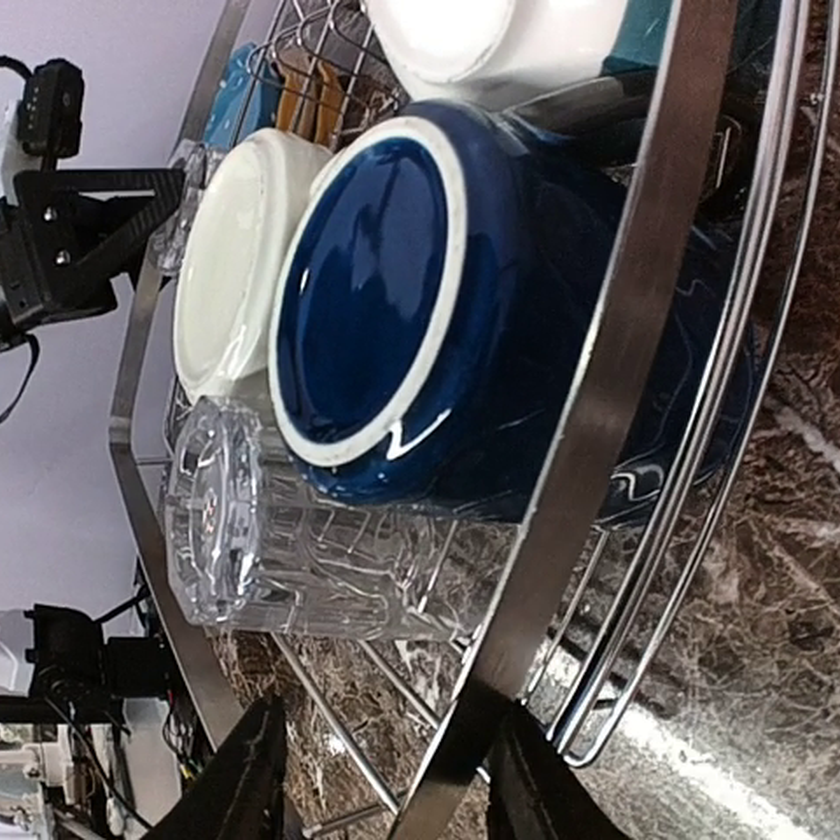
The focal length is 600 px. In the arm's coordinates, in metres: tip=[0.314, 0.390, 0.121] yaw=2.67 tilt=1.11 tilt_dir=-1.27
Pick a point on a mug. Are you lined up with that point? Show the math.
Mug: pixel (384, 298)
Going straight down, the gripper lands at: (648, 660)
Gap right in the picture ≈ 0.006 m (measured in the arm's xy plane; from this camera angle, the point appears left of the landing spot)
Gap up in the picture ≈ 0.075 m
Picture right, in the arm's axes = (cos(yaw), sin(yaw)) = (cos(2.67), sin(2.67)) = (-0.891, 0.454)
Picture up, in the arm's axes = (-sin(yaw), cos(yaw)) = (-0.454, -0.891)
Move = gap right * picture right + gap up * picture up = 0.006 * (-0.891, 0.454) + 0.075 * (-0.454, -0.891) = (-0.039, -0.064) m
Goal = tip + move = (0.314, 0.390) + (-0.039, -0.064) = (0.275, 0.326) m
Distance to move = sqrt((-0.039)^2 + (-0.064)^2) = 0.075 m
Lined up (within 0.02 m)? 0.075 >= 0.02, so no
